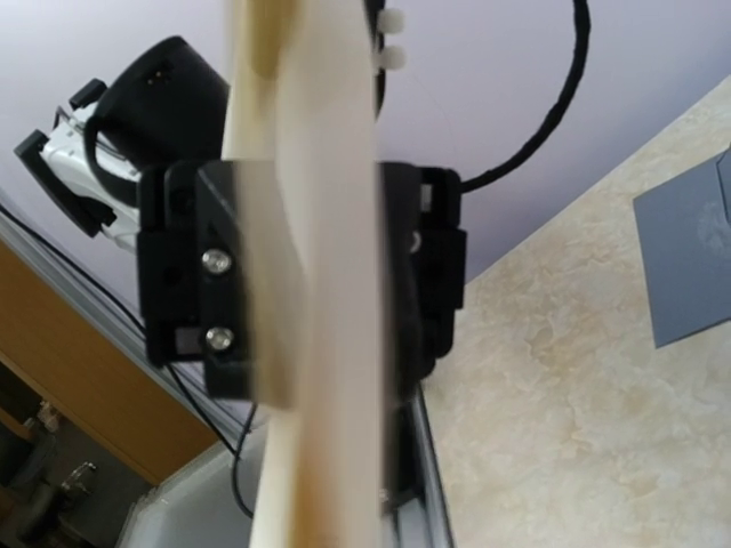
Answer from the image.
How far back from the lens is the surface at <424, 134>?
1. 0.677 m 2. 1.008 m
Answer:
1.
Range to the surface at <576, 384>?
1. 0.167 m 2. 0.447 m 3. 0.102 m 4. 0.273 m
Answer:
2.
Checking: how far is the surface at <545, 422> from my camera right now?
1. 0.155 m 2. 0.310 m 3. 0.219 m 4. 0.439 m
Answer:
4.
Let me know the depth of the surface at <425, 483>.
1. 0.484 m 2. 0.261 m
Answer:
1.
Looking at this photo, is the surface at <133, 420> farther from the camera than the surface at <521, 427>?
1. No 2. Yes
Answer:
2.
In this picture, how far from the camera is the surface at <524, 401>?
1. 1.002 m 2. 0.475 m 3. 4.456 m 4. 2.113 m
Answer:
2.
